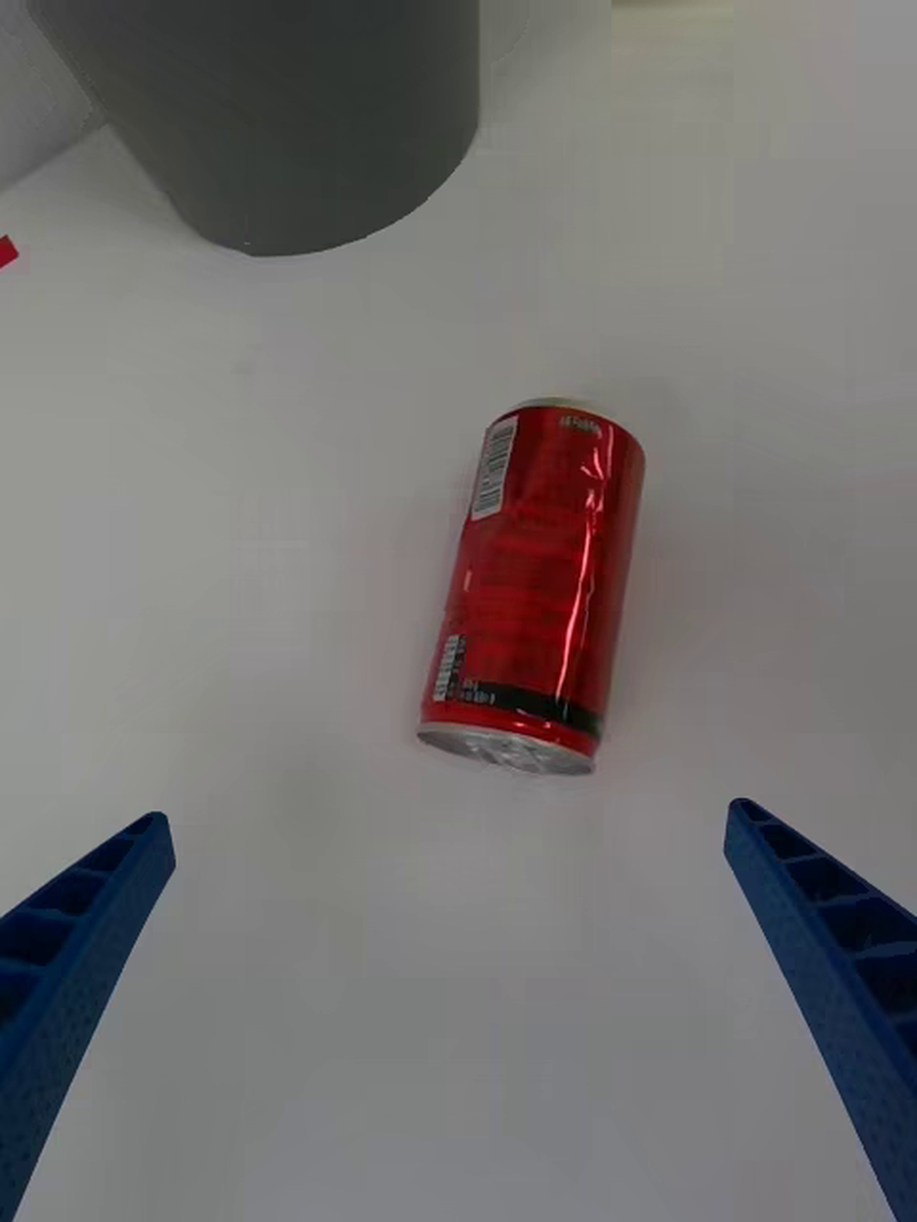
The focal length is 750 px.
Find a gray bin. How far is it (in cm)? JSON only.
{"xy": [285, 115], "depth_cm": 26.8}
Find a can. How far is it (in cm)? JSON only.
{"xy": [533, 583], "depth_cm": 20.5}
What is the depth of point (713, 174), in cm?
30.9
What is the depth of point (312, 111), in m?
0.27
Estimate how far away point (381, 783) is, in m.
0.24
